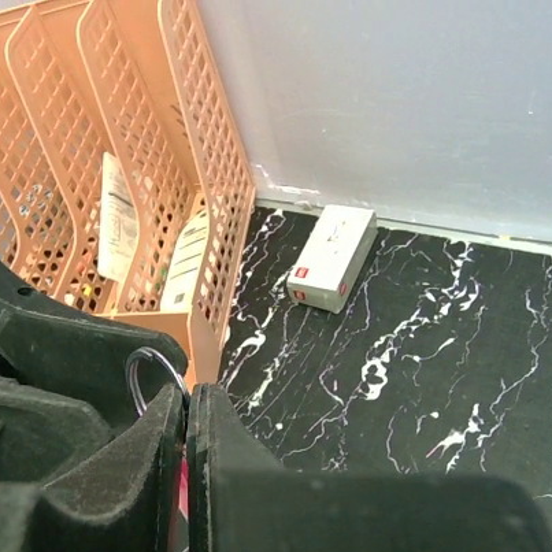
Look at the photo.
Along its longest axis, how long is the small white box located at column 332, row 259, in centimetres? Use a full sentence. The longest measurement of the small white box located at column 332, row 259 is around 11.6 cm.
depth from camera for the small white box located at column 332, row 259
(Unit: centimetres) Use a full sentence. The distance between the lens and the small white box located at column 332, row 259 is 54.5 cm.
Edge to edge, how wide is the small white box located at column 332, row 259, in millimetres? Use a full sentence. The width of the small white box located at column 332, row 259 is 61 mm.
